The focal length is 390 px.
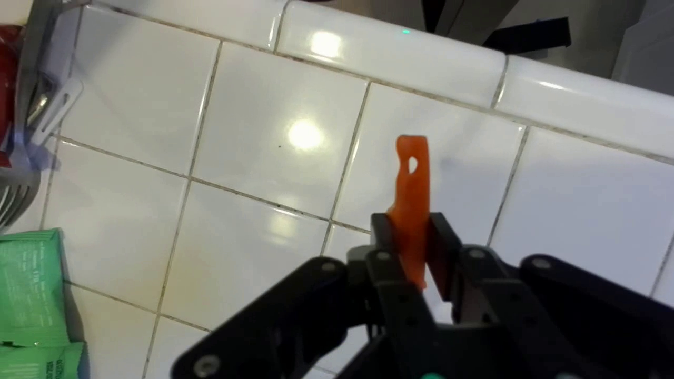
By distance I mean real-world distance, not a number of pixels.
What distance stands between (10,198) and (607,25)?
4.504ft

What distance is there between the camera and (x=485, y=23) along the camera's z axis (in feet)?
2.46

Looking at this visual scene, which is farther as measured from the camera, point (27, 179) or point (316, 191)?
point (27, 179)

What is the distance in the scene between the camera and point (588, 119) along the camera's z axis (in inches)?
10.03

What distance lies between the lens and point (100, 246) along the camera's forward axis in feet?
1.01

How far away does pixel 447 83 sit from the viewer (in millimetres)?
263

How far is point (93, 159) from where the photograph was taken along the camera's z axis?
0.991 feet

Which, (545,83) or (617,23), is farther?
(617,23)

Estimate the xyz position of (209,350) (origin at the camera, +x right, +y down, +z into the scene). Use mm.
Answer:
(-29, 36, 87)

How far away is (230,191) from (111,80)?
0.12m

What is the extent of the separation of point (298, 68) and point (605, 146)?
0.700 feet

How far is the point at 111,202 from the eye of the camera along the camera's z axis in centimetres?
30.3

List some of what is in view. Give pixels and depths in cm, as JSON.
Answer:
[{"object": "fork", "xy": [22, 177], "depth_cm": 30.3}, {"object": "handle", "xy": [414, 184], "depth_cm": 16.0}]

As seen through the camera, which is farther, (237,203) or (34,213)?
(34,213)

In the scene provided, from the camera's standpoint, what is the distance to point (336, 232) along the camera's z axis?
0.28 m

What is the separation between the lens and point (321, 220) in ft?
0.93

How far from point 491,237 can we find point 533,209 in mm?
33

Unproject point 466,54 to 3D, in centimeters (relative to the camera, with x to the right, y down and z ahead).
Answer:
(8.5, -9.3, 26.0)
